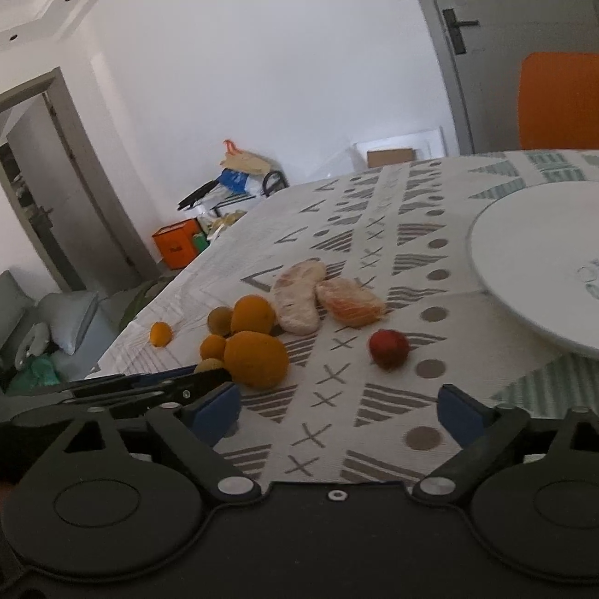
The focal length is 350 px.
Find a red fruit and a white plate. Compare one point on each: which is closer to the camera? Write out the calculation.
Red fruit: pixel (388, 347), depth ≈ 20.2 cm
White plate: pixel (558, 257), depth ≈ 22.3 cm
Depths: 20.2 < 22.3
Answer: red fruit
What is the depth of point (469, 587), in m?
0.033
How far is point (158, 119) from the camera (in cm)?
184.1
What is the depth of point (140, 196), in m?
2.304
